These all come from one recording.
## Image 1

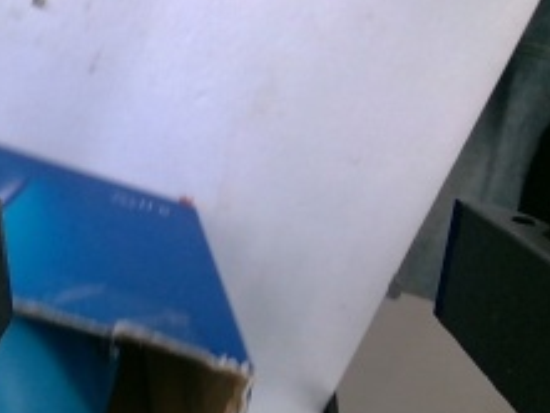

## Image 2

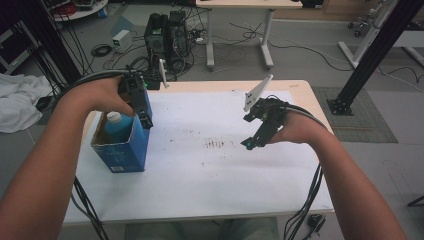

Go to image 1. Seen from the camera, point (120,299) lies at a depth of 16.9 cm.
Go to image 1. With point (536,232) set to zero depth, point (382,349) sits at 119.1 cm.
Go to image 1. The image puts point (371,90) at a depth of 32.6 cm.
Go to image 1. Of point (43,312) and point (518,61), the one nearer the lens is point (43,312).
